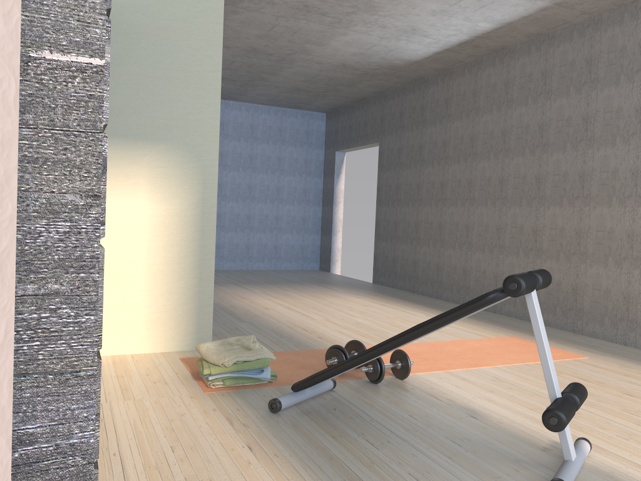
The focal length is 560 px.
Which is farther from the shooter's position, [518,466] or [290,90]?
[290,90]

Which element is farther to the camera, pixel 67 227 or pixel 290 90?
pixel 290 90

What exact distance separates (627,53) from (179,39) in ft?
11.6

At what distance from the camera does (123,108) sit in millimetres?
3452

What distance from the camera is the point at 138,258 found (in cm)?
354

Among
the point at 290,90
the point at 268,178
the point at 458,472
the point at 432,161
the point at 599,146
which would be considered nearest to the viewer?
the point at 458,472

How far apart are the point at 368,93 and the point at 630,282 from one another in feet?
15.7

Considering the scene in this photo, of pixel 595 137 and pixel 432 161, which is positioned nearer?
pixel 595 137

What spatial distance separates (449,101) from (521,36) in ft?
4.41

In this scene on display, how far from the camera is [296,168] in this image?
9.59 meters

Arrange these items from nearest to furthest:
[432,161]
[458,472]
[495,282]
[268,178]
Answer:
[458,472] < [495,282] < [432,161] < [268,178]

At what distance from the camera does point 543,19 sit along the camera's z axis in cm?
492

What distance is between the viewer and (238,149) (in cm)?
915

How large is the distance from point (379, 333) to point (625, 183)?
2341 millimetres

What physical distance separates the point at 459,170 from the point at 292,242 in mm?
3937

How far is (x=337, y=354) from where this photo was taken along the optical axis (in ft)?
10.6

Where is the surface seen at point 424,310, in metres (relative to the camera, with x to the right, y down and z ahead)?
(1.10, 0.73, 5.84)

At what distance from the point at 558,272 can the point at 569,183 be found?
81cm

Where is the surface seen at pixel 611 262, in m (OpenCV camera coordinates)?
(2.41, 0.18, 4.60)

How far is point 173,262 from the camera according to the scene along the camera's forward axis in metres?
3.63

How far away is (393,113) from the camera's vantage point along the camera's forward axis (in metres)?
7.74

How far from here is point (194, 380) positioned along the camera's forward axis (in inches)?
120

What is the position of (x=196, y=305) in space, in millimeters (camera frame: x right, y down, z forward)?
(-826, 433, 3711)
